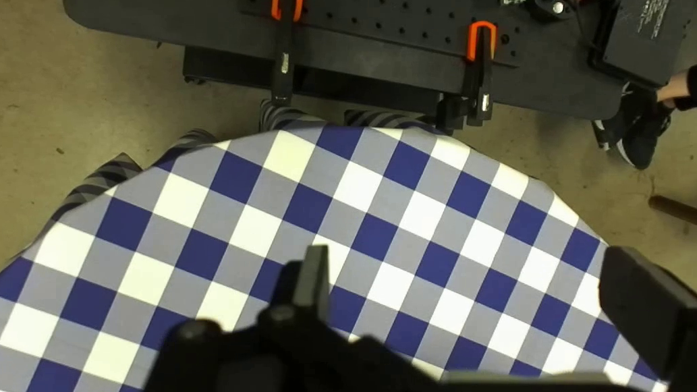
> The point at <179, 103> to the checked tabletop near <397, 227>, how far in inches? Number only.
33.4
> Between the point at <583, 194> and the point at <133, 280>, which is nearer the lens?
point at <133, 280>
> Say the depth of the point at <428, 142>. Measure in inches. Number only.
21.8
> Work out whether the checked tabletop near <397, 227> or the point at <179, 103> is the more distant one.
point at <179, 103>
